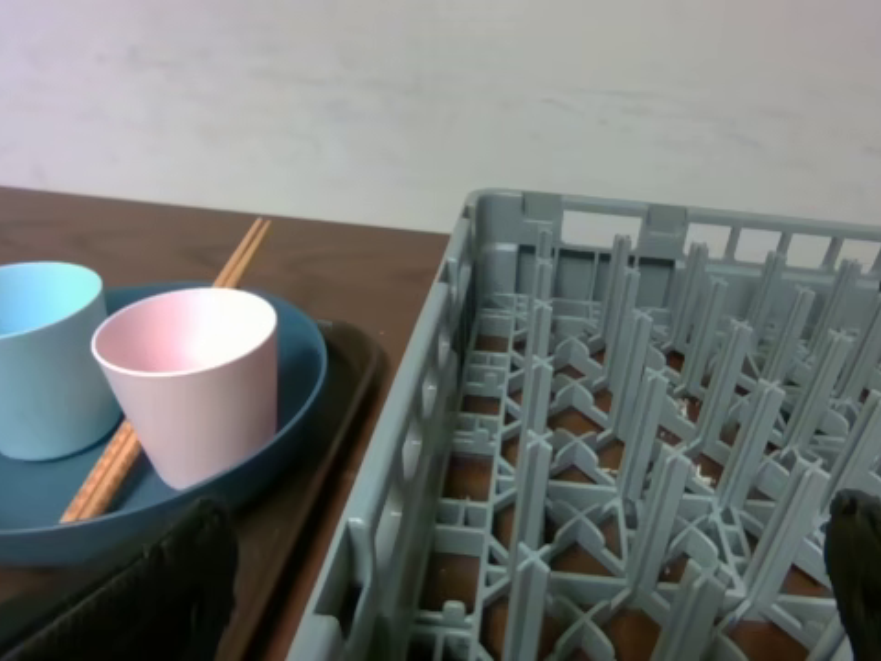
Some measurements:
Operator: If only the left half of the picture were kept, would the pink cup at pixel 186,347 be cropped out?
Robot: No.
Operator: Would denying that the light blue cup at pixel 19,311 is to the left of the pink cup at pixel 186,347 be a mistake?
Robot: Yes.
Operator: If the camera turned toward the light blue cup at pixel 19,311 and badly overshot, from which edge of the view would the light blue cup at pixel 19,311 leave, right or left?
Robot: Right.
